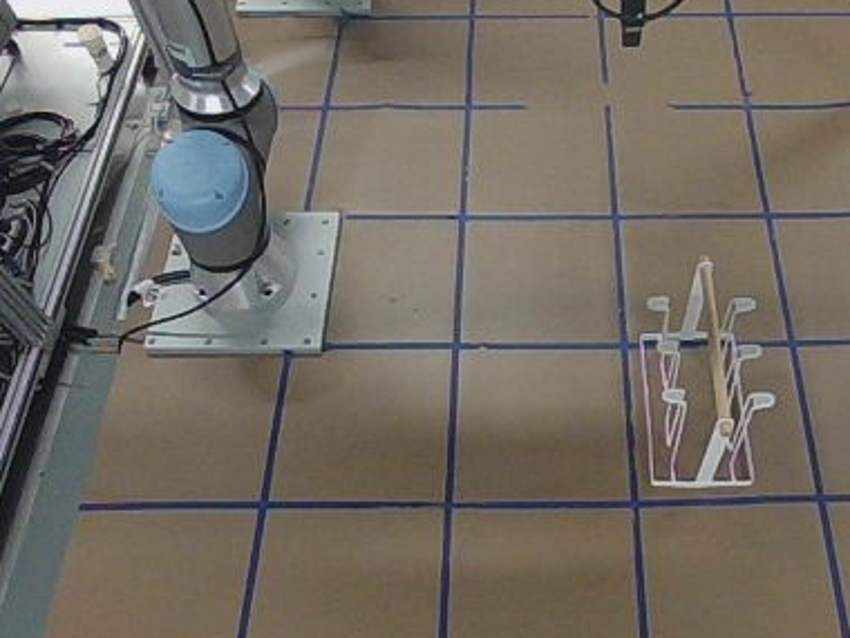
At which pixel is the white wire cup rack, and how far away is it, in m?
(703, 421), 1.118 m
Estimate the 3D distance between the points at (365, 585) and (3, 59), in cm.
220.5
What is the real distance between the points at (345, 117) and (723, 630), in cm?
102.1
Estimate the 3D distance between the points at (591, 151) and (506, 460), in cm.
57.4
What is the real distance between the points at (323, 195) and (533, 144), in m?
0.357
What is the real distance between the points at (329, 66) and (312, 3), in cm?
17.2
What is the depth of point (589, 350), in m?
1.176
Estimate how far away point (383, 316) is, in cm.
120.8
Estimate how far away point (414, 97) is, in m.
1.430
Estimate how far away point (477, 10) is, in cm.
154.5
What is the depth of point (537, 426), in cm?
111.7
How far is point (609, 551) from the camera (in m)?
1.029
